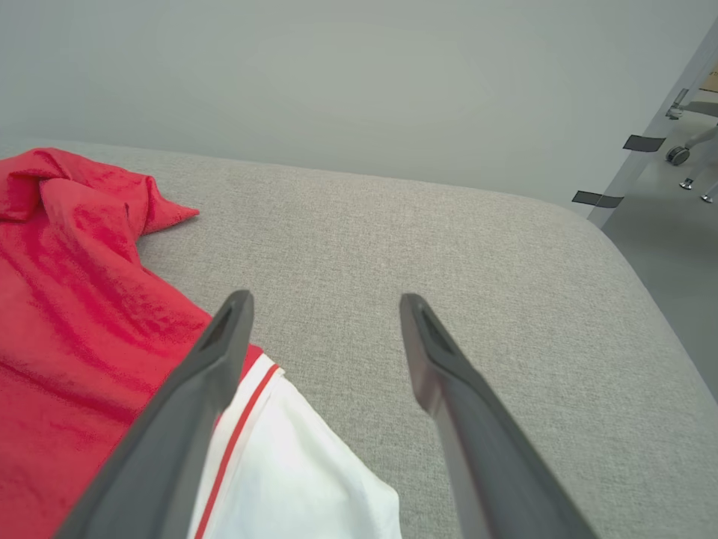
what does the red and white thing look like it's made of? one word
fabric
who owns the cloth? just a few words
can't tell from the photo
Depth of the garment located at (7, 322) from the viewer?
About 19.0 cm.
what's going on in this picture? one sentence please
a gripper's two grey fingers are held over a grey textured surface with a piece of red and white cloth lying on the left.
